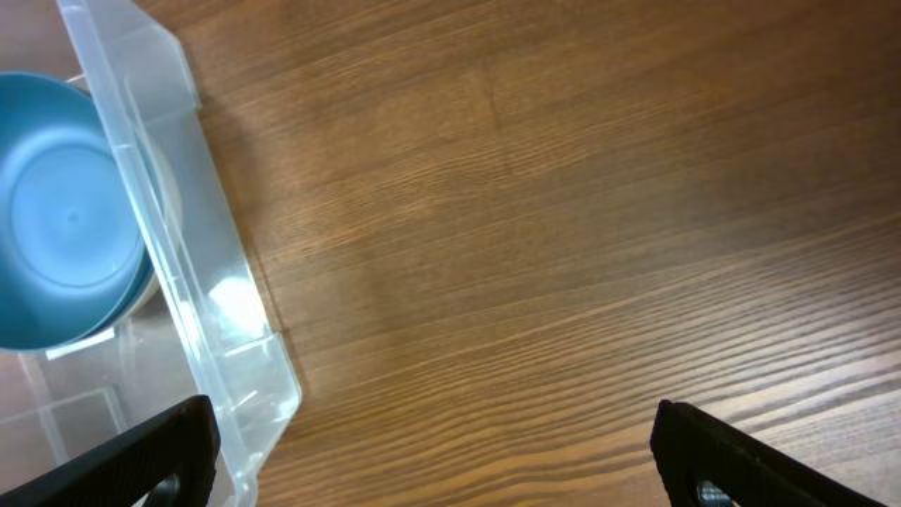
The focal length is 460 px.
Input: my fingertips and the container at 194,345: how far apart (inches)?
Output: Close to 9.4 inches.
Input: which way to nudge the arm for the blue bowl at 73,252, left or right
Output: The answer is left.
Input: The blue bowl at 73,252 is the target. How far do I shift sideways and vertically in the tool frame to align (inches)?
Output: It's 12.4 inches left and 3.4 inches down in the gripper's frame.
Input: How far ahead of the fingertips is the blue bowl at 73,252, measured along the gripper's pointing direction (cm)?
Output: 27.0 centimeters from the fingertips.
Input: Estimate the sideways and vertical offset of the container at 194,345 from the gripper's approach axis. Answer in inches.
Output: It's 6.1 inches left and 3.7 inches down.
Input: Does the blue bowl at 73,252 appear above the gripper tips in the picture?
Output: Yes.
